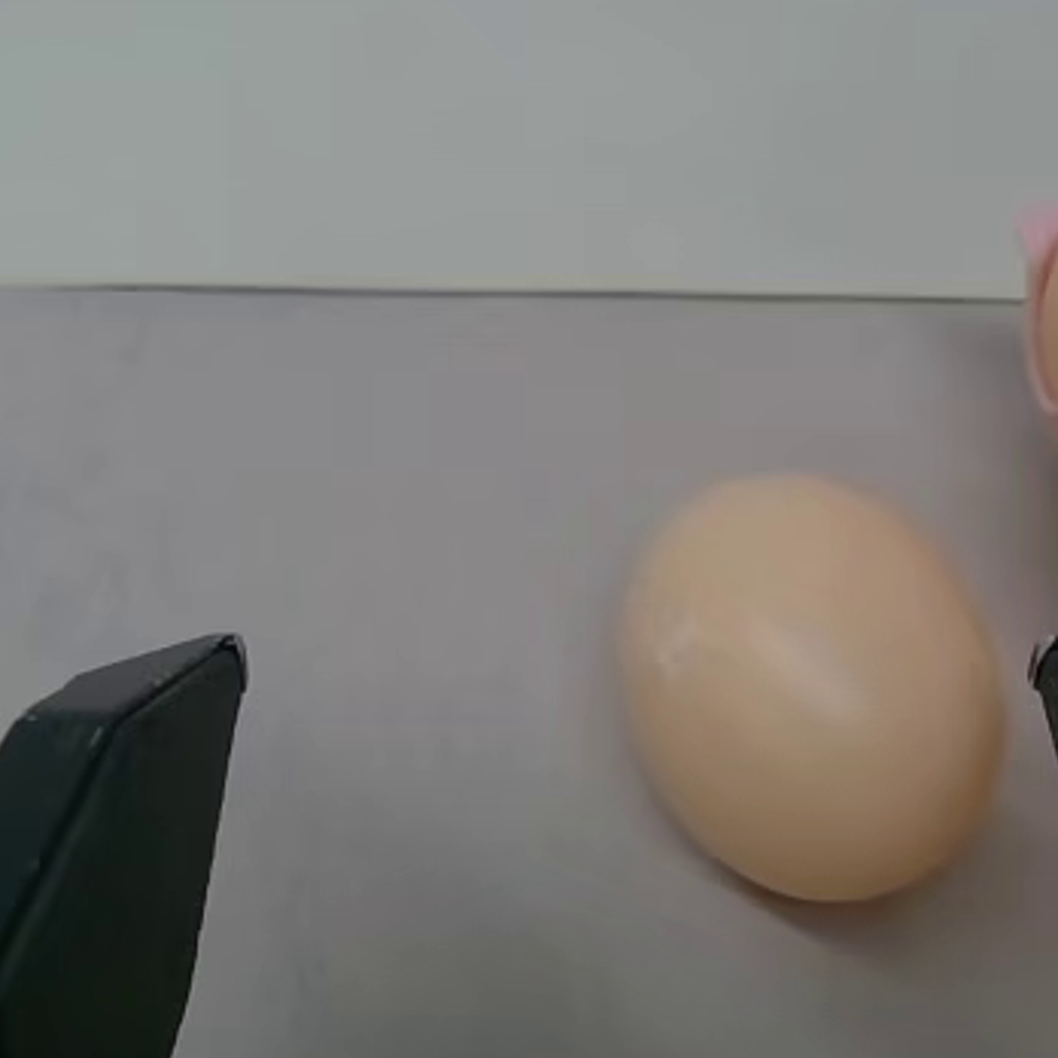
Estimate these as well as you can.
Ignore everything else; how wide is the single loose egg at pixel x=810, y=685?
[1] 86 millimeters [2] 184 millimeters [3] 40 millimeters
3
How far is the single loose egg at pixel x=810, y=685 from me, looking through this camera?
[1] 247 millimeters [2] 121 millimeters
2
